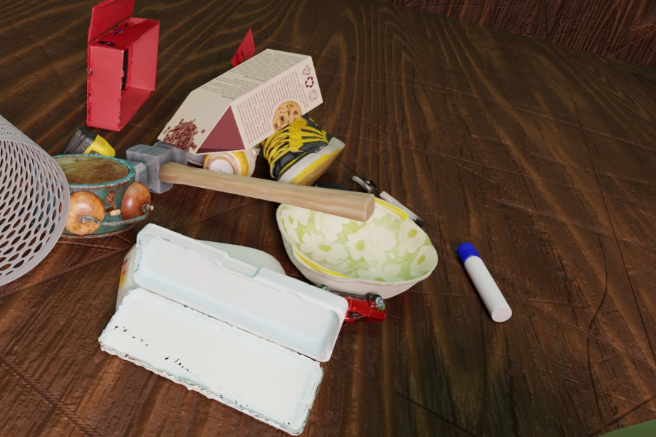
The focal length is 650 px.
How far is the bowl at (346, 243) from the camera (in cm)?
76.8
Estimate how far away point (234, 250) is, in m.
0.674
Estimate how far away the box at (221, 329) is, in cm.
57.3
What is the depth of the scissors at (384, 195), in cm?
91.3
